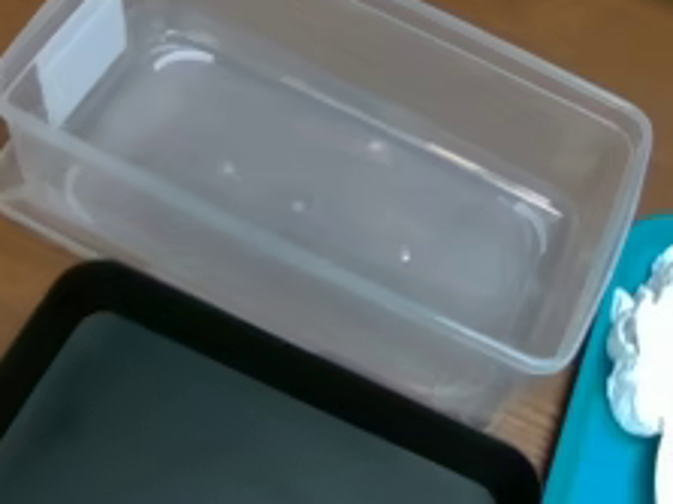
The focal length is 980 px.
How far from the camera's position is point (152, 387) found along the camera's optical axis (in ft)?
1.711

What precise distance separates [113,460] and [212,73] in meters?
0.260

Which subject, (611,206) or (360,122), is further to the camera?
(360,122)

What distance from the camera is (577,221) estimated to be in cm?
59.1

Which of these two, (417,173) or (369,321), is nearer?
(369,321)

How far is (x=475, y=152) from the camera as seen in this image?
2.035ft

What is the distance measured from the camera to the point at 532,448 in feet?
1.782

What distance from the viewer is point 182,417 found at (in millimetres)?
515

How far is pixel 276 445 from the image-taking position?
516mm

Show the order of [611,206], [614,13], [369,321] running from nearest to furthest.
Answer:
1. [369,321]
2. [611,206]
3. [614,13]

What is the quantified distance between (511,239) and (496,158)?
0.175ft

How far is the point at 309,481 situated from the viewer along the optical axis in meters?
0.508

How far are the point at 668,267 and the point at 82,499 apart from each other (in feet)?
1.178

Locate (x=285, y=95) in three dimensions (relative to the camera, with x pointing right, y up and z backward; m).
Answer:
(-0.032, 0.100, -0.635)

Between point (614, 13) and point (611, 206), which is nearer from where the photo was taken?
point (611, 206)

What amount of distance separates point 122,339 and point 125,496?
0.086 meters

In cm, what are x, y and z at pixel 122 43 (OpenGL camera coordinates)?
(-12.7, 12.4, -59.8)

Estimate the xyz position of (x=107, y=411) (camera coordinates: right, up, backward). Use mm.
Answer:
(-118, -83, -511)

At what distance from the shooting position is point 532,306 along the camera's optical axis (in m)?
0.581

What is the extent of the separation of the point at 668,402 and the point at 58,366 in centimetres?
33.5

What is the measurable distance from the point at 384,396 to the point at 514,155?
7.28 inches

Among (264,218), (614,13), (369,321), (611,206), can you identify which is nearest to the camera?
(369,321)

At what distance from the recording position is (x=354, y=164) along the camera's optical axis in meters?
0.617
